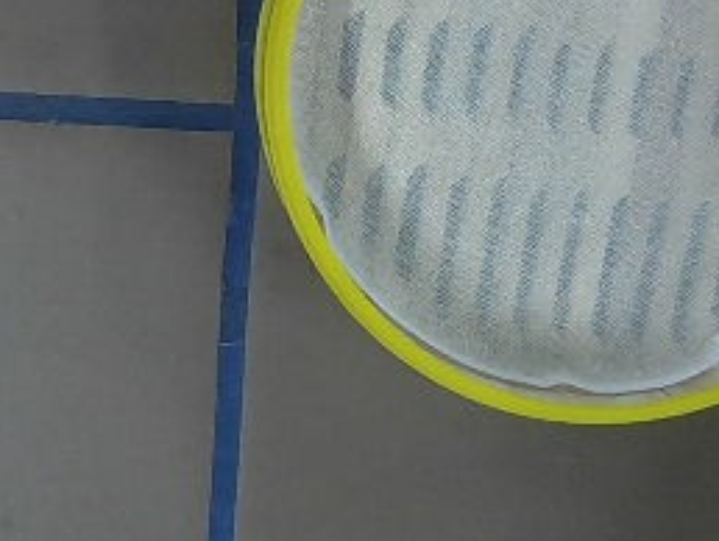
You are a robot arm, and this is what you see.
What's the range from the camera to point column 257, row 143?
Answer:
0.468 meters
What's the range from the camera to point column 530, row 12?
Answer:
0.444 meters
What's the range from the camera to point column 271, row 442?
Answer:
0.492 meters
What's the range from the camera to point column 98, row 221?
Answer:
0.467 meters
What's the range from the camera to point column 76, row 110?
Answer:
0.457 meters
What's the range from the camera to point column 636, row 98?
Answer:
0.453 meters
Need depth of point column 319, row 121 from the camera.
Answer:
0.441 meters
